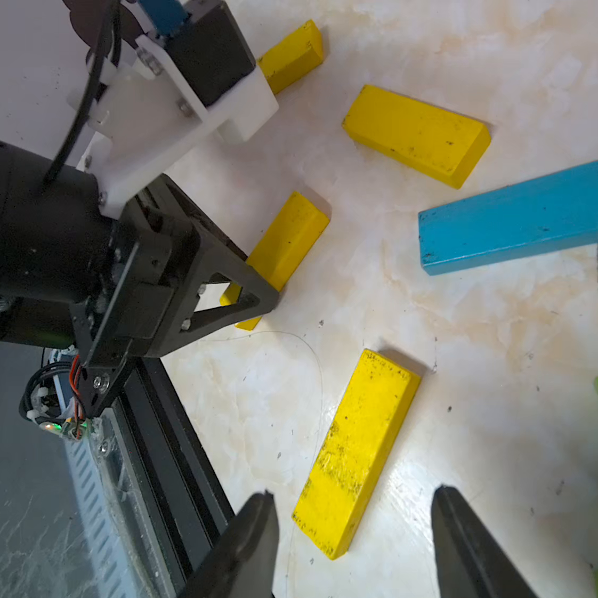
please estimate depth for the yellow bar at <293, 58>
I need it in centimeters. 27.6 cm
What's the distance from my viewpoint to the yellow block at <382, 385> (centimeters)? 17.7 cm
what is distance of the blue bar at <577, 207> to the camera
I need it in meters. 0.150 m
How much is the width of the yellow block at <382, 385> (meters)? 0.032 m
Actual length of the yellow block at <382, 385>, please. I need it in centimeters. 9.1 cm
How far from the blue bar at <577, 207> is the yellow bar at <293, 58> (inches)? 9.2 in
